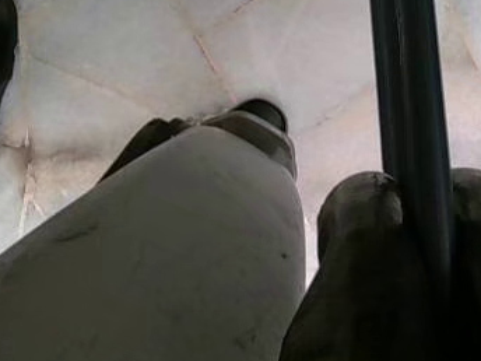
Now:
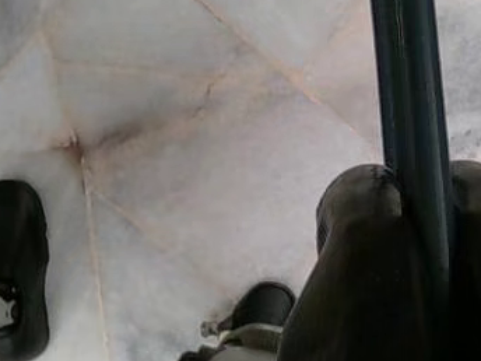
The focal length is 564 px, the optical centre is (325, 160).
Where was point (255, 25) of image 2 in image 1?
[246, 88]
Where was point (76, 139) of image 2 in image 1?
[28, 143]
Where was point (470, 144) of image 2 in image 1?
hidden
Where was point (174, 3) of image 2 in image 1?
[170, 36]
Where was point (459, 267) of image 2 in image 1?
on the gripper
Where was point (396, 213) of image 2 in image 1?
on the gripper
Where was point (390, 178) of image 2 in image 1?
on the gripper
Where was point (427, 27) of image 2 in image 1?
on the gripper
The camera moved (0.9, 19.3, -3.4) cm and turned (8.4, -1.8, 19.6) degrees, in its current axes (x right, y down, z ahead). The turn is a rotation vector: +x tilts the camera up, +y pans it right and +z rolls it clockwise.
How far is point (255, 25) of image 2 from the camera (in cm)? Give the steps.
Match in image 1: (246, 88)
Lens distortion: small
Without the rotation = (246, 88) rotated by (-8.4, 1.8, -19.6) degrees = (259, 197)
Disparity in y = 197 − 25 = 172 px
Pixels from centre = 197 − 160 = 37 px
Depth = (focal length × move down − pixels from centre × move ahead) ÷ disparity = (564 × 19.3 − 37 × (-3.4)) ÷ 172 = (10885.2 − (-125.8)) ÷ 172 = 11011 ÷ 172 = 64.0 cm
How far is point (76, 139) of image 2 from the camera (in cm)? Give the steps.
Match in image 1: (28, 143)
Lens distortion: small
Without the rotation = (28, 143) rotated by (-8.4, 1.8, -19.6) degrees = (70, 322)
Disparity in y = 322 − 139 = 183 px
Pixels from centre = 322 − 160 = 162 px
Depth = (focal length × move down − pixels from centre × move ahead) ÷ disparity = (564 × 19.3 − 162 × (-3.4)) ÷ 183 = (10885.2 − (-550.8)) ÷ 183 = 11436 ÷ 183 = 62.5 cm
